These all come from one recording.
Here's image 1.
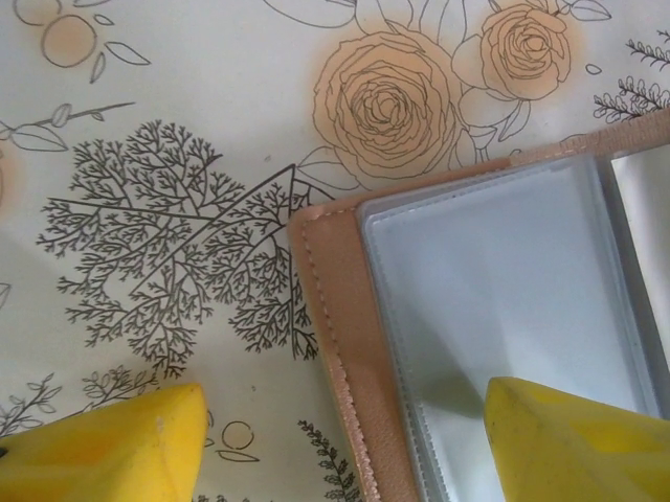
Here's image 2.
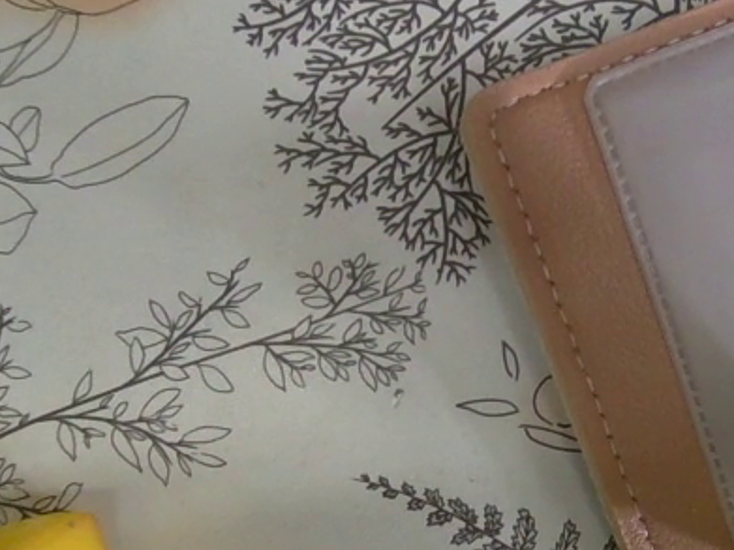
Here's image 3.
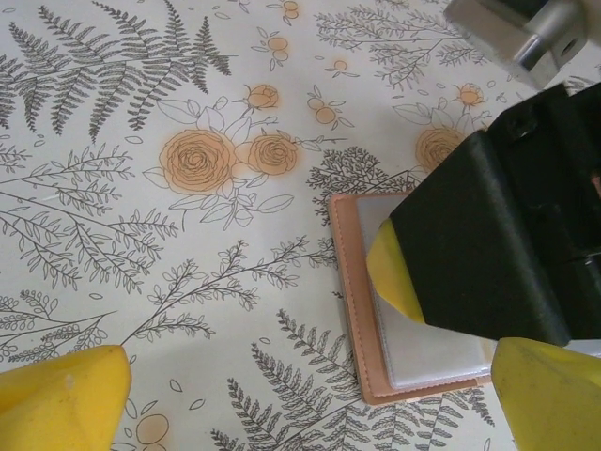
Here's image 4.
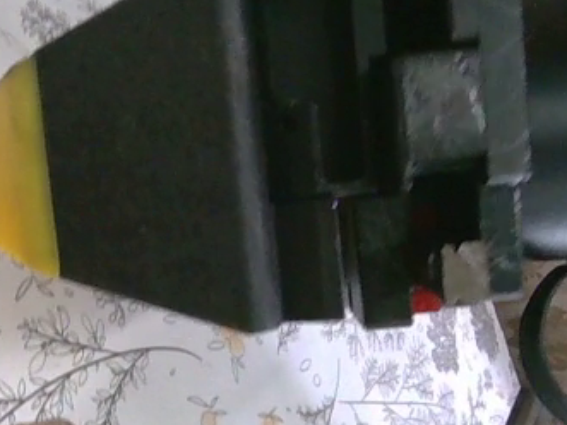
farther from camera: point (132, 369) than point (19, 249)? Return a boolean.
True
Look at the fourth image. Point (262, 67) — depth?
About 0.108 m from the camera.
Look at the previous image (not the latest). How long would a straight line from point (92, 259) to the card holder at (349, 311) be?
About 0.126 m, straight-line.
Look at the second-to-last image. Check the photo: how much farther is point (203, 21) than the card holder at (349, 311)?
0.052 m.
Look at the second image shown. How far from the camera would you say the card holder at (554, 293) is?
Roughly 0.091 m from the viewpoint.
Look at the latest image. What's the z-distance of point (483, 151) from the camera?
About 0.098 m from the camera.
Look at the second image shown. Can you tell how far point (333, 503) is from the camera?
Depth: 0.098 m.
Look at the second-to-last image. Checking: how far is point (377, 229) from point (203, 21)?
I get 0.174 m.
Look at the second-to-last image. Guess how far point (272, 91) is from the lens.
Somewhere near 0.222 m.
